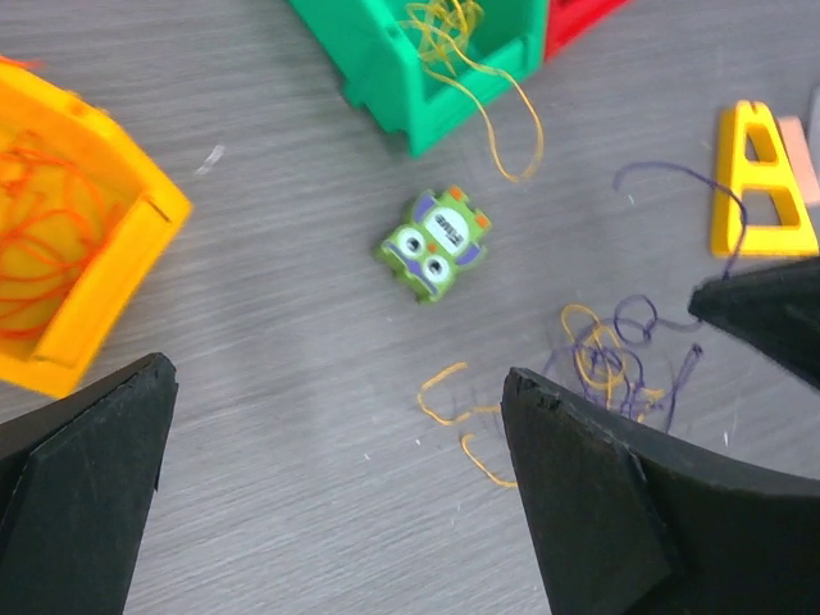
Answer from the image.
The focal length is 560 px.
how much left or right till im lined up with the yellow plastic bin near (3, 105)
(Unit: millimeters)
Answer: 159mm left
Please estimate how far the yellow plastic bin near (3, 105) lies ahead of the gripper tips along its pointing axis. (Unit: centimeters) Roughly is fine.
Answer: 16cm
